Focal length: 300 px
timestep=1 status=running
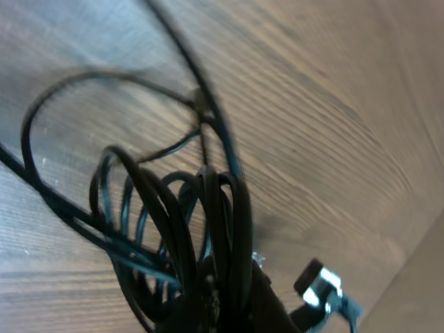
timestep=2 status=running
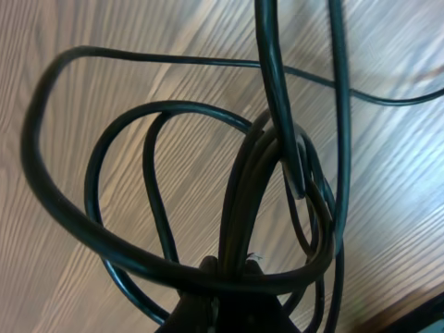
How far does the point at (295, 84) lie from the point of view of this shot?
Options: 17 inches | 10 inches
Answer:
10 inches
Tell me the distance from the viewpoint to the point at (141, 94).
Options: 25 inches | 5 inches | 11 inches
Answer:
11 inches
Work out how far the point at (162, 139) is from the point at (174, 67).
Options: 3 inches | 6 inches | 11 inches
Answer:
3 inches
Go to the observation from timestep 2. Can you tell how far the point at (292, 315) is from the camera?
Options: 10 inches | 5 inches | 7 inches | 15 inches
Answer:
15 inches
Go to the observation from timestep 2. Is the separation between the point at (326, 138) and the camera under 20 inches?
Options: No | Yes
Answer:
Yes
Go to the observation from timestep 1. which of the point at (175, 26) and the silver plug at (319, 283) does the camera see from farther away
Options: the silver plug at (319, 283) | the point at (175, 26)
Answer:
the silver plug at (319, 283)
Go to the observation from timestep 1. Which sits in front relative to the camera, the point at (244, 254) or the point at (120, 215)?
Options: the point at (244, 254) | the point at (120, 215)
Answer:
the point at (244, 254)
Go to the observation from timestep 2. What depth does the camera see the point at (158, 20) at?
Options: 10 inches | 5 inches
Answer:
10 inches
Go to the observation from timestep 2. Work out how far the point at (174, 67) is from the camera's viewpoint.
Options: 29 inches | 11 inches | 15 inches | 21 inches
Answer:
11 inches
